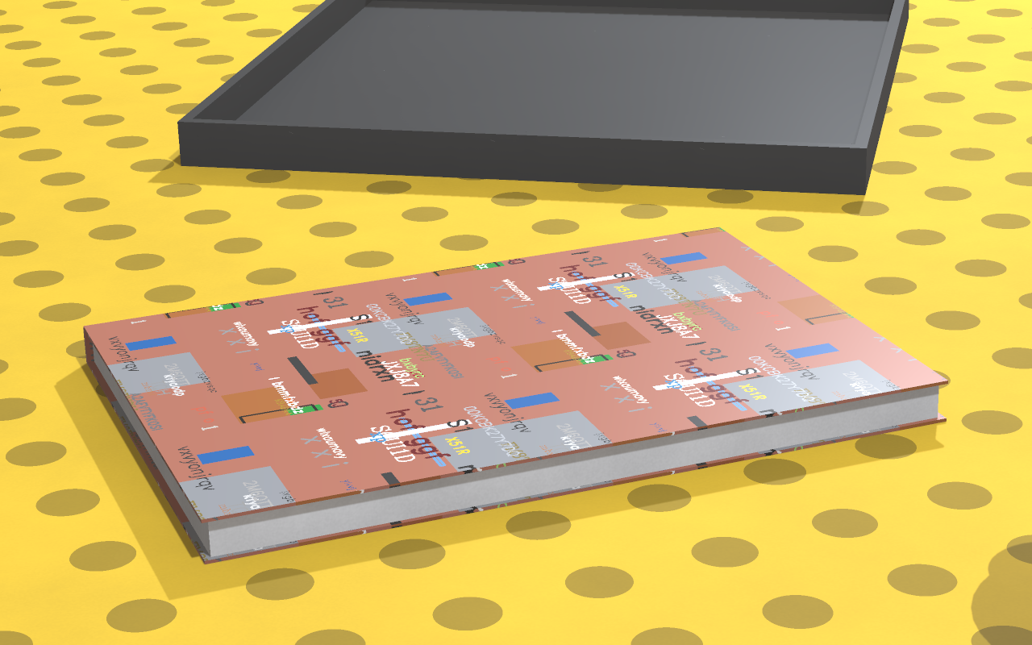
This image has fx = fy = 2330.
The depth of the book near (491, 388) is 66.2cm.
The nearer to the camera, of the spot at pixel (826, 239) and the spot at pixel (584, 464), is the spot at pixel (584, 464).
In the real scene, the tray near (567, 89) and the book near (491, 388) are separated by 34.6cm, point to point.
The camera sees the spot at pixel (707, 326) at a depth of 70.2cm.
Measured from the camera, the tray near (567, 89) is 98.6cm away.
From where the picture was taken, the spot at pixel (651, 35) is about 106.7cm away.
The actual distance between the spot at pixel (826, 239) and the spot at pixel (707, 326) is close to 12.4cm.
